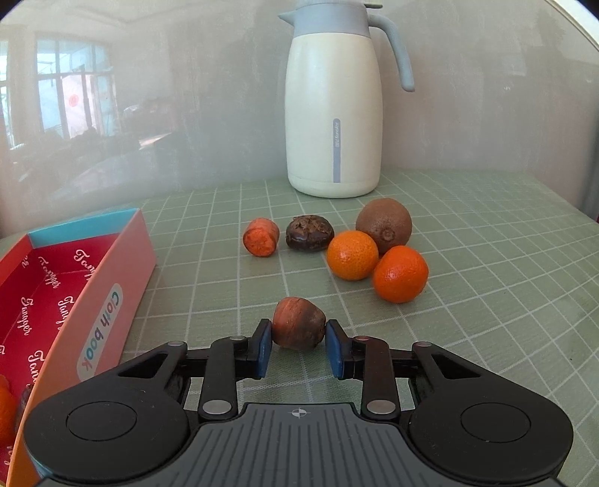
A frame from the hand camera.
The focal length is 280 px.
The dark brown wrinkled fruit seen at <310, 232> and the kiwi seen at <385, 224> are 0.066 metres apart.
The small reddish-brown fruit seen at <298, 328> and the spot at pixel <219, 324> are 0.076 metres apart.
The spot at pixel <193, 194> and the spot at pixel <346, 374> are 0.376 metres apart.
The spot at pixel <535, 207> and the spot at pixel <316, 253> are 0.392 metres apart.
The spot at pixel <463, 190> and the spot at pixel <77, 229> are 0.518 metres apart.
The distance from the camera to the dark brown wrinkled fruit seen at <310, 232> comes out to 0.246 metres.
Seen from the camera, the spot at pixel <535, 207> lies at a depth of 0.331 metres.
